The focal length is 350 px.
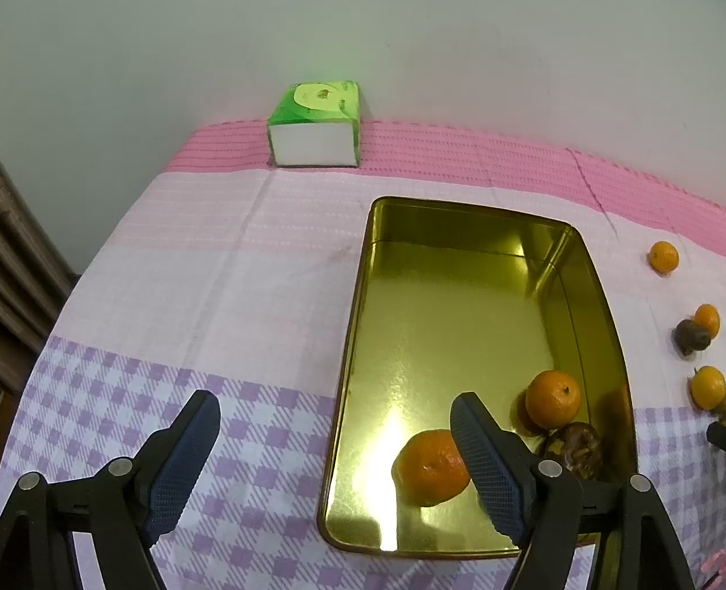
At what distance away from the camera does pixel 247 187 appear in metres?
0.35

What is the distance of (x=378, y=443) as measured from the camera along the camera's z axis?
0.647ft

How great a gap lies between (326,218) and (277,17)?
0.29 m

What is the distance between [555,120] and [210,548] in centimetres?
59.7

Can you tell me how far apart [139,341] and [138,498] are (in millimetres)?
216

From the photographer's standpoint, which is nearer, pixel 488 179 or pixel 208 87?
pixel 488 179

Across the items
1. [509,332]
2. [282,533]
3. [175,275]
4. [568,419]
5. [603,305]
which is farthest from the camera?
[175,275]

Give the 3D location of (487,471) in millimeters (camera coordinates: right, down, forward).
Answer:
(35, 47, 82)

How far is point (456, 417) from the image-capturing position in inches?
4.35

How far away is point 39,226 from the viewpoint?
66.4 centimetres

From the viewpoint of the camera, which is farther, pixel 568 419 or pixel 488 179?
pixel 488 179

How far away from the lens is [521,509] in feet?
0.20

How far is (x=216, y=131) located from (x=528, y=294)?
46.1cm

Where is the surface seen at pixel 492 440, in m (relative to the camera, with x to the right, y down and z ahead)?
(0.036, 0.039, 0.085)

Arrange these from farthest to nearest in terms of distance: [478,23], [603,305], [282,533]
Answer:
1. [478,23]
2. [603,305]
3. [282,533]

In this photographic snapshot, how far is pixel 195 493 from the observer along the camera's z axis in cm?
17.1

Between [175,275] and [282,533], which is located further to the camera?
[175,275]

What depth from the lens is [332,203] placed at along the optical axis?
33.5 centimetres

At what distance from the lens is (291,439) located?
0.20 metres

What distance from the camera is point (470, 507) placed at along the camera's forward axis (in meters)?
0.17

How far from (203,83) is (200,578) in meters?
0.57

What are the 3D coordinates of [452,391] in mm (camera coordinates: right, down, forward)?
(59, 62, 219)

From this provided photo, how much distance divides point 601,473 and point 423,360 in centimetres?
15.1
